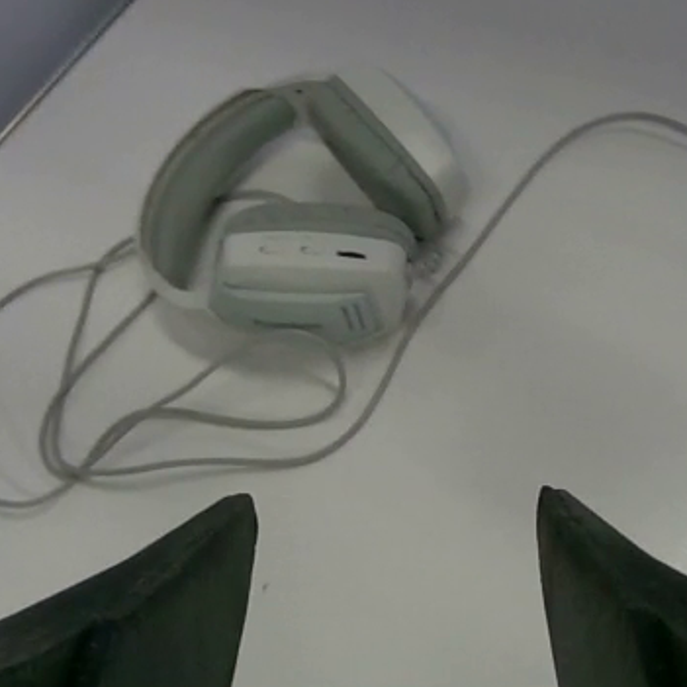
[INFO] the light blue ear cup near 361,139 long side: 10.6 centimetres.
